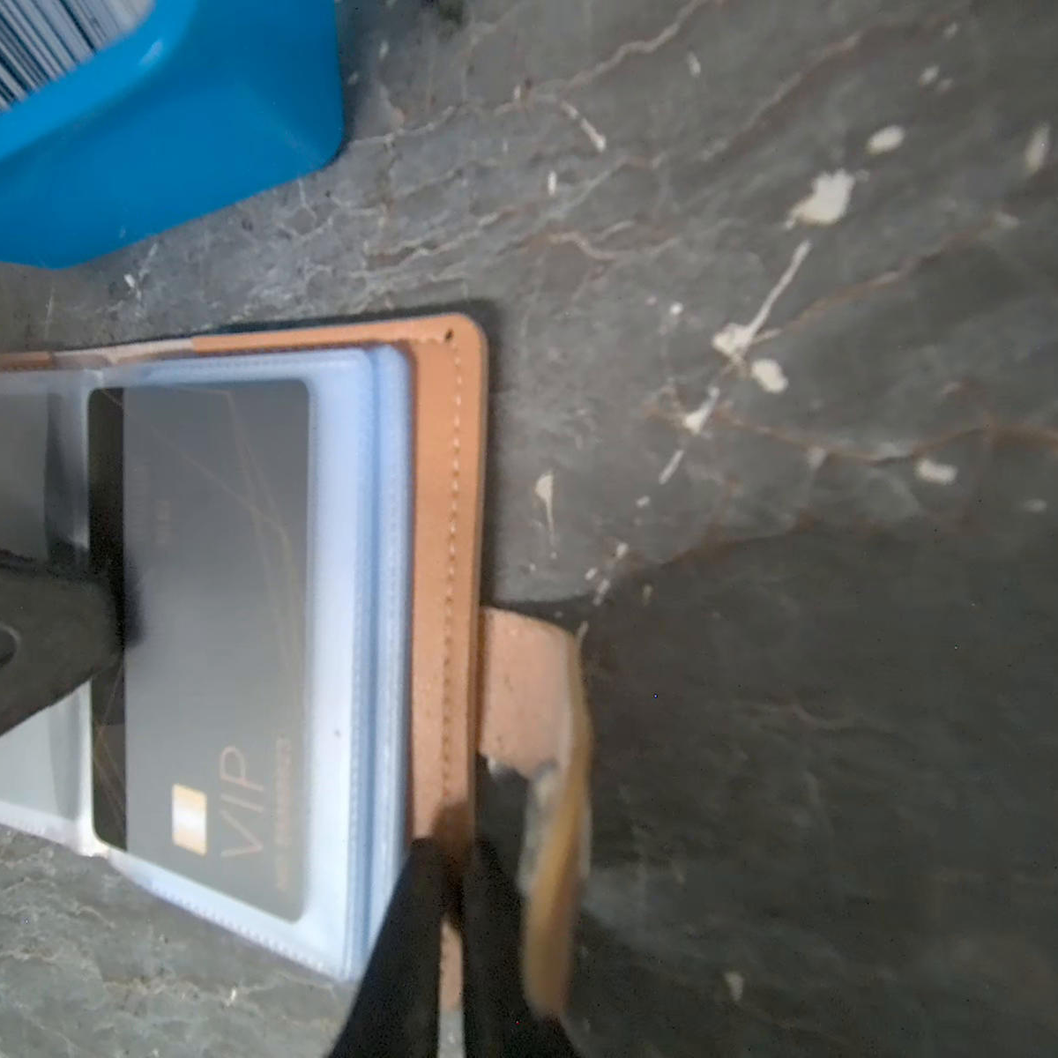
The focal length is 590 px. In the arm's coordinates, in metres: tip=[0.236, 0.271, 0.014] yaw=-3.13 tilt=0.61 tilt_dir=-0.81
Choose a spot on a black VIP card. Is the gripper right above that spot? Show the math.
Black VIP card: pixel (198, 453)
Going straight down, the gripper lands at: (447, 869)
Error right in the image ≈ -0.045 m
Error up in the image ≈ 0.063 m
Image right, in the arm's axes = (cos(yaw), sin(yaw)) = (cos(-3.13), sin(-3.13)) = (-1.000, -0.012)
Image up, in the arm's axes = (-sin(yaw), cos(yaw)) = (0.012, -1.000)
Move = error right × image right + error up × image up = -0.045 × (-1.000, -0.012) + 0.063 × (0.012, -1.000) = (0.046, -0.062) m
Target = tip + move = (0.236, 0.271) + (0.046, -0.062) = (0.282, 0.209) m
Length of the move = √(0.046² + (-0.062)²) = 0.077 m
Lined up (within 0.02 m)? 0.077 ≥ 0.02, so no
